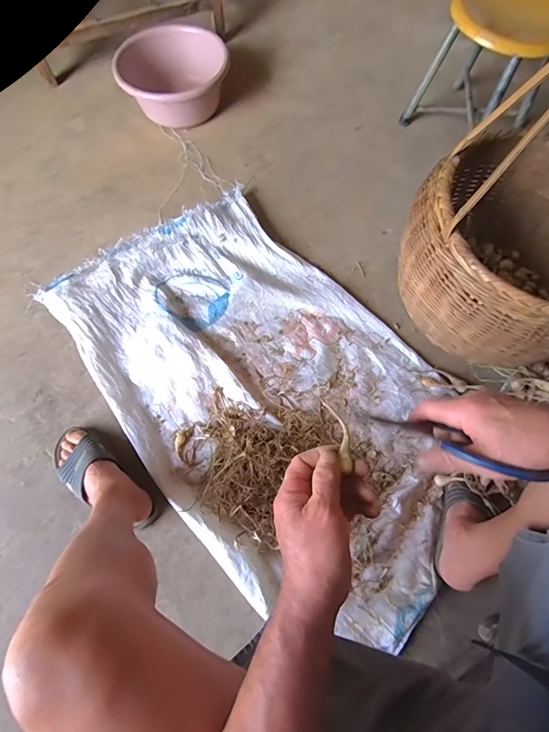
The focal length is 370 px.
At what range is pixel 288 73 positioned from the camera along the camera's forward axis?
1181 millimetres

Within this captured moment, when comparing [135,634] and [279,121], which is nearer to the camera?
[135,634]

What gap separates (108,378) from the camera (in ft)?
2.544

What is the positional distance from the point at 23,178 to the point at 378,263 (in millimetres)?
981

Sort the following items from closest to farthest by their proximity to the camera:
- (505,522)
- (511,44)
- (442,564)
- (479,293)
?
(505,522) < (479,293) < (442,564) < (511,44)

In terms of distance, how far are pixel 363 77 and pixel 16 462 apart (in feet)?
4.634

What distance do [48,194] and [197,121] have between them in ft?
1.539

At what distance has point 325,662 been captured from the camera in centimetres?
27.1

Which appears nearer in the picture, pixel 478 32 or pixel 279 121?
pixel 478 32

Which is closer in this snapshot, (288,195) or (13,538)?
(13,538)

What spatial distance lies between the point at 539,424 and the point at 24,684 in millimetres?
422

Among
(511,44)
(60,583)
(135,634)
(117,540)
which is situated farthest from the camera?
(511,44)

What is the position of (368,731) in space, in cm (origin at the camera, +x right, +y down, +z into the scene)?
(8.7, 33.8, 34.3)

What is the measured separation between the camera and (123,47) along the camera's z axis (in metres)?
0.983

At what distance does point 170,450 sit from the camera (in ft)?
2.430

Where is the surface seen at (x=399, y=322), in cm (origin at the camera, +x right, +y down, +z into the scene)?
(28.6, -10.0, 85.0)

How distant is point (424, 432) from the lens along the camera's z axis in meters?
0.363

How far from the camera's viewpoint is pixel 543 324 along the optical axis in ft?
1.795

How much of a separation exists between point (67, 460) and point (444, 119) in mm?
1309

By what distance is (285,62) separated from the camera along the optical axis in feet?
3.914

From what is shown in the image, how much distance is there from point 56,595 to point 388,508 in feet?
1.835

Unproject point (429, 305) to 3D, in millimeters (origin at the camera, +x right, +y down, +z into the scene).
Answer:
(279, -109, 667)

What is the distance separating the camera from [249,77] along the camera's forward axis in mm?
1176
